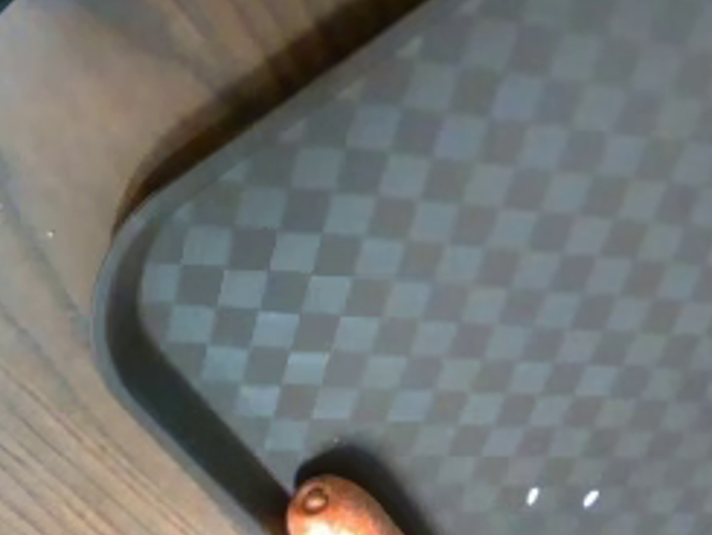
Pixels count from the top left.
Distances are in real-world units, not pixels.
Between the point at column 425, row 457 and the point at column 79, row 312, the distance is 12.6 cm.
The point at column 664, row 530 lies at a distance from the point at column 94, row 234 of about 24.6 cm.
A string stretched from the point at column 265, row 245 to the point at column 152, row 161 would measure 4.0 cm.
